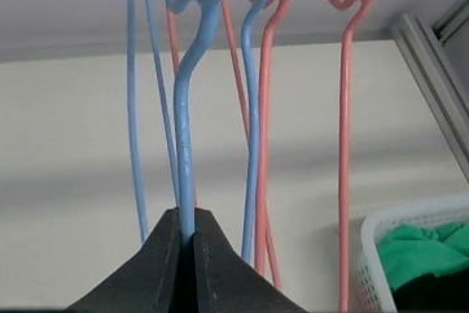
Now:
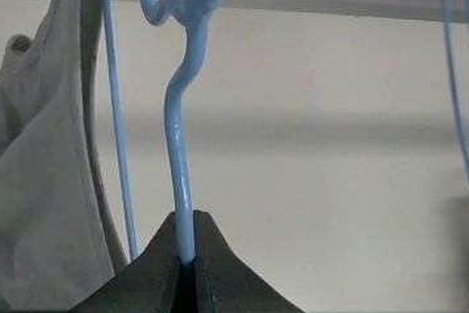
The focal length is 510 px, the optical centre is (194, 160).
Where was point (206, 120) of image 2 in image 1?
[26, 180]
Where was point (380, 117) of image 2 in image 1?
[231, 151]
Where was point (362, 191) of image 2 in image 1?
hidden
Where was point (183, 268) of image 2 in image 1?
on the gripper
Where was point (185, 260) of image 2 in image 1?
on the gripper
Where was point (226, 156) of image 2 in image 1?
[49, 217]
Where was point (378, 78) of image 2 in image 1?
[227, 111]
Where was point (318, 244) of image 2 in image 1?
hidden
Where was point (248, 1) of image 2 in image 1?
[74, 53]
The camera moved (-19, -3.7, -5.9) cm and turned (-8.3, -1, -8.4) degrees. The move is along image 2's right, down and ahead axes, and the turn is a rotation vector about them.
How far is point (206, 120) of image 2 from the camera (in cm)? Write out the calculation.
In image 1: (26, 180)
Lens distortion: small
With the camera's turn undone = (26, 180) rotated by (8.3, 1, 8.4) degrees = (39, 82)
Disparity in x = 39 - 206 = -167 px
Pixels from centre = 39 - 194 = -155 px
Depth = (focal length × move right - pixels from centre × move ahead) / disparity = (510 × (-19) - (-155) × (-5.9)) / (-167) = (-9690 - 914.5) / (-167) = -10604.5 / (-167) = 63.5 cm
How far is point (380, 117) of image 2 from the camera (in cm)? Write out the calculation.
In image 1: (231, 151)
Lens distortion: small
With the camera's turn undone = (231, 151) rotated by (8.3, 1, 8.4) degrees = (247, 83)
Disparity in x = 247 - 380 = -133 px
Pixels from centre = 247 - 194 = 53 px
Depth = (focal length × move right - pixels from centre × move ahead) / disparity = (510 × (-19) - 53 × (-5.9)) / (-133) = (-9690 - (-312.7)) / (-133) = -9377.3 / (-133) = 70.5 cm
